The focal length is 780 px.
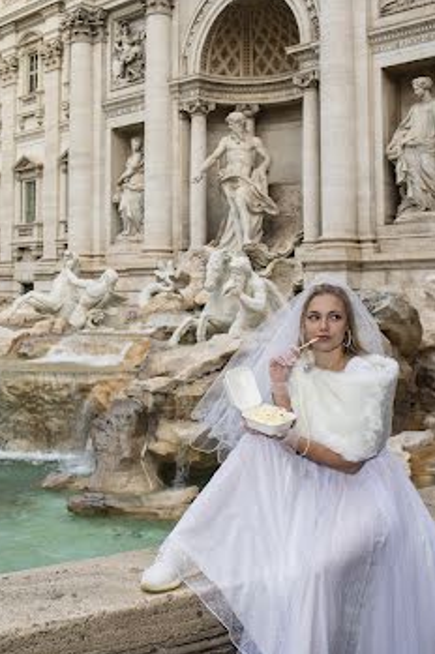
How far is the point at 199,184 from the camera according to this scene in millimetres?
18698

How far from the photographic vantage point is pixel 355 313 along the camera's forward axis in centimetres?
292

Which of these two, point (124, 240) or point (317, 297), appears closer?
point (317, 297)

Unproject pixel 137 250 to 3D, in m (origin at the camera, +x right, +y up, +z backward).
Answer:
(-2.10, 2.04, -20.35)

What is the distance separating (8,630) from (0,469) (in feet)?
26.9

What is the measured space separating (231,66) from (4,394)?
37.8 feet

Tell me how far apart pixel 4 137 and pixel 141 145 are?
7770 mm

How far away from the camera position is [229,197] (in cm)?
1788

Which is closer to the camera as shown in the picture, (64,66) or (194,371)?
(194,371)

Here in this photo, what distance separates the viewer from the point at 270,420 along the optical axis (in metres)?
2.65

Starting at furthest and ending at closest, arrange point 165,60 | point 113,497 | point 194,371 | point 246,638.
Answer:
point 165,60, point 194,371, point 113,497, point 246,638

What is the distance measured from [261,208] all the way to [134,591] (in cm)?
1583

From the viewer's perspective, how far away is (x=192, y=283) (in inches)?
665

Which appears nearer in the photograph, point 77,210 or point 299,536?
point 299,536

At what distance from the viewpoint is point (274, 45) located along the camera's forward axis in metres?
19.1

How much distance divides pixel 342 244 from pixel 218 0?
732cm

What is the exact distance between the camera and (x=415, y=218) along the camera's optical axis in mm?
15012

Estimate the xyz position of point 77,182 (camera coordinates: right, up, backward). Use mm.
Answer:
(-3909, 4049, -21508)

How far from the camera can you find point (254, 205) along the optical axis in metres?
17.8

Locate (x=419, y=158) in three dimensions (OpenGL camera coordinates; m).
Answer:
(3.94, 3.30, -14.93)

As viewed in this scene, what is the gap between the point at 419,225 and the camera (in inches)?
588

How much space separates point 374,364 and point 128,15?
2016 cm

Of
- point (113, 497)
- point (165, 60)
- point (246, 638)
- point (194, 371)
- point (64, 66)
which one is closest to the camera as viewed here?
point (246, 638)
